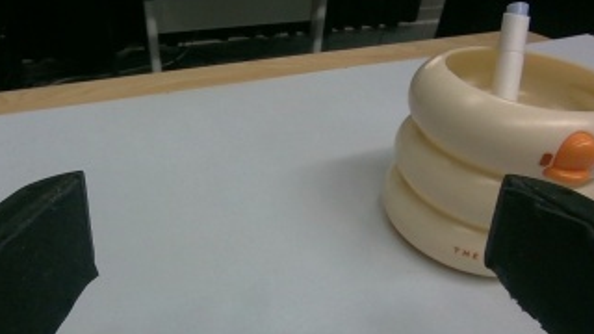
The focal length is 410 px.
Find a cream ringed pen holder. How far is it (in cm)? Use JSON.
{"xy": [507, 160], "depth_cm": 17.3}
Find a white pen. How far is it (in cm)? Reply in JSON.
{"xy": [509, 51], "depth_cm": 21.3}
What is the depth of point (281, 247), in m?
0.234
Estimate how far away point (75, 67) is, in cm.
171.8
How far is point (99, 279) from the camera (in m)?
0.214
